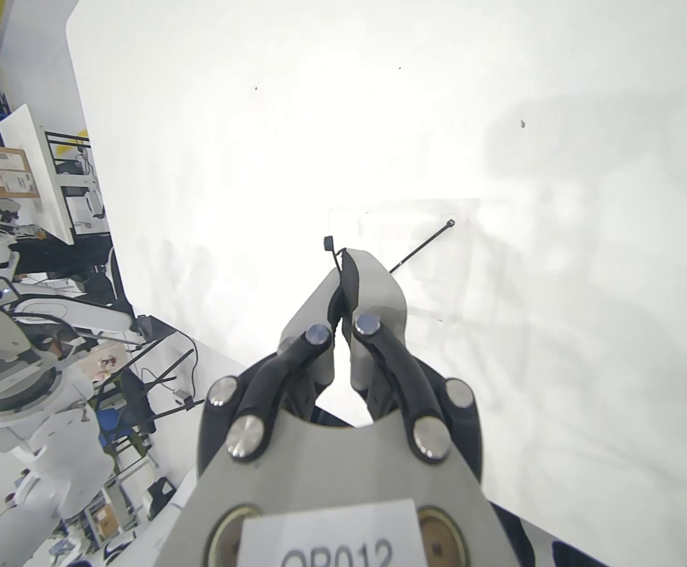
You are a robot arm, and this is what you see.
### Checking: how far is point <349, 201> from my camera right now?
The distance between the lens and point <349, 201> is 22 centimeters.

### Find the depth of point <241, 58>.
The estimated depth of point <241, 58> from the camera is 25 centimeters.

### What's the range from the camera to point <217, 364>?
The depth of point <217, 364> is 168 centimeters.

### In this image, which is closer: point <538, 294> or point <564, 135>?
Of point <538, 294> and point <564, 135>, the one in front from the camera's view is point <564, 135>.

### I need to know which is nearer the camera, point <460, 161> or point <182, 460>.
Depth-wise, of point <460, 161> and point <182, 460>, the nearer is point <460, 161>.

